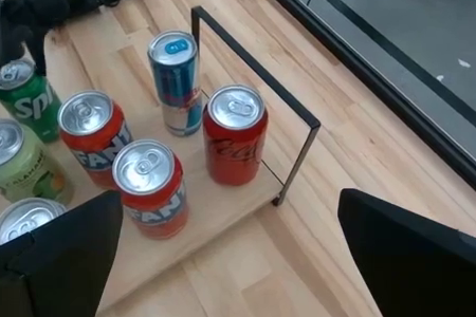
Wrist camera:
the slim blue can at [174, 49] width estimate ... 47 millimetres
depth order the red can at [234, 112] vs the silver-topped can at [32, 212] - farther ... the red can
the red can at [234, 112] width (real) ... 60 millimetres
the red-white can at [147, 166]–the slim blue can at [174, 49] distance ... 135 millimetres
